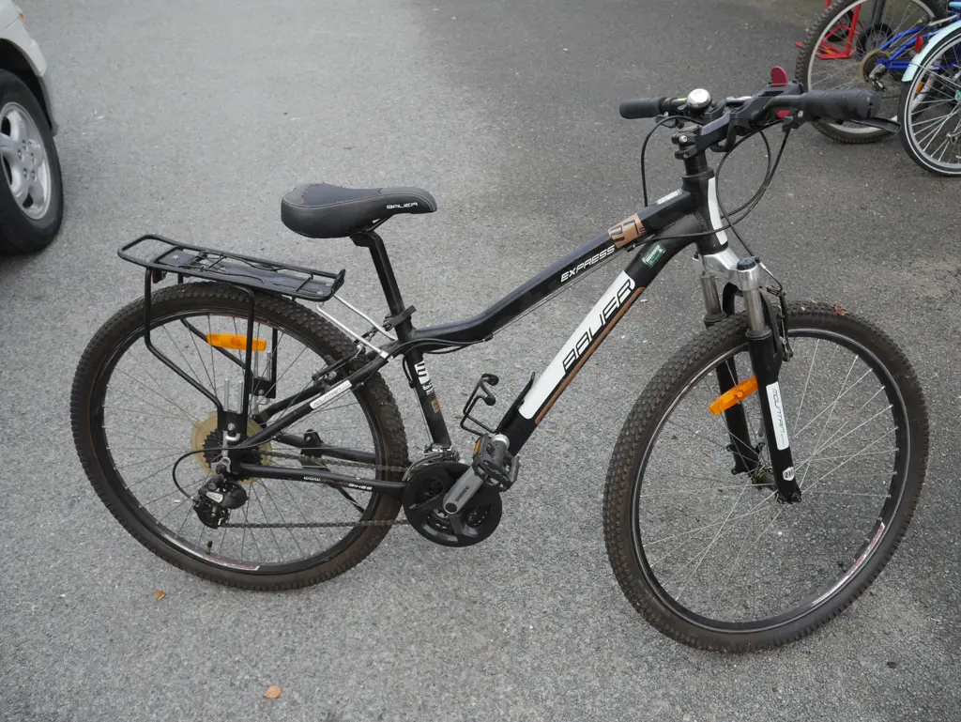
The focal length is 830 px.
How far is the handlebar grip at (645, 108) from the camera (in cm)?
153.2
